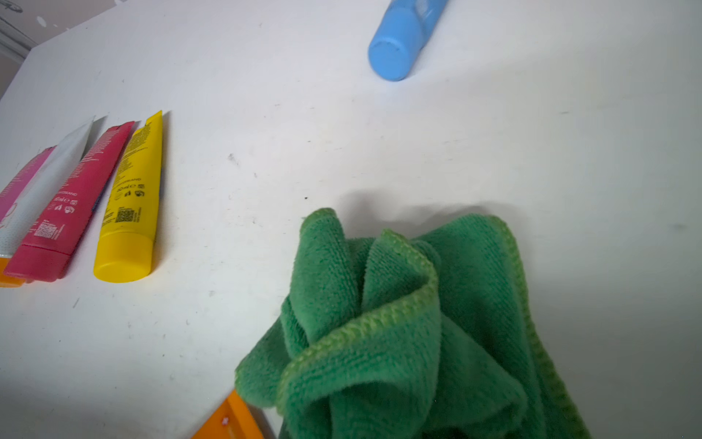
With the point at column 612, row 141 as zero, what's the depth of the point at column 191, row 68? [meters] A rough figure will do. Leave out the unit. 0.10
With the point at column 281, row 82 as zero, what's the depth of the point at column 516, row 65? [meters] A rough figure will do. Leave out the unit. -0.05
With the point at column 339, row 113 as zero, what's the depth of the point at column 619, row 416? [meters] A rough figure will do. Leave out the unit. -0.06
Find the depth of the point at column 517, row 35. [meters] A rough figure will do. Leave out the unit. 0.12
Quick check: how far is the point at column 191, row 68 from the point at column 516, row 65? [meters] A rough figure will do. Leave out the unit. 0.23
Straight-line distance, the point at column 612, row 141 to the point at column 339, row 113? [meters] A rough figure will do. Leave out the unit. 0.12
